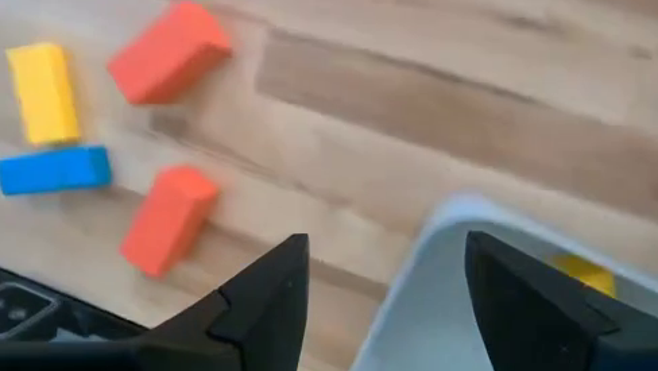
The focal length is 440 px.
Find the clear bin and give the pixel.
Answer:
(452,296)

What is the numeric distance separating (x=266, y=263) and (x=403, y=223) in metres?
0.185

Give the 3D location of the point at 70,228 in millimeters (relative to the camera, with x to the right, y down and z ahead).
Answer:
(-181, 30, 317)

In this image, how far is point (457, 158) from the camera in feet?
0.816

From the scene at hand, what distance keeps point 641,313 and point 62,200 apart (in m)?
0.341

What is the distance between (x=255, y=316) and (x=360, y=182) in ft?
0.660

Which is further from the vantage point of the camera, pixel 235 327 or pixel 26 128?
pixel 26 128

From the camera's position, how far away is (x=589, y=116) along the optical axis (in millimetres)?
228

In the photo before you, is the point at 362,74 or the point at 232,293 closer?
the point at 232,293

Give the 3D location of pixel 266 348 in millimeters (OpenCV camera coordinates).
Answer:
(-10, 26, 71)

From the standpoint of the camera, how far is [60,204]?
12.39 inches

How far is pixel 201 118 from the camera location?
278 mm

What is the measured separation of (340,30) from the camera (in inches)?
9.81

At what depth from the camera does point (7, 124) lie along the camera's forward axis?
312mm

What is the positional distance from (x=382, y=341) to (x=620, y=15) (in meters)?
0.231

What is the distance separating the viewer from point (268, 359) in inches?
2.87

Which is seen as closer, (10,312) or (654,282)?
(654,282)

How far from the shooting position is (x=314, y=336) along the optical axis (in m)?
0.291
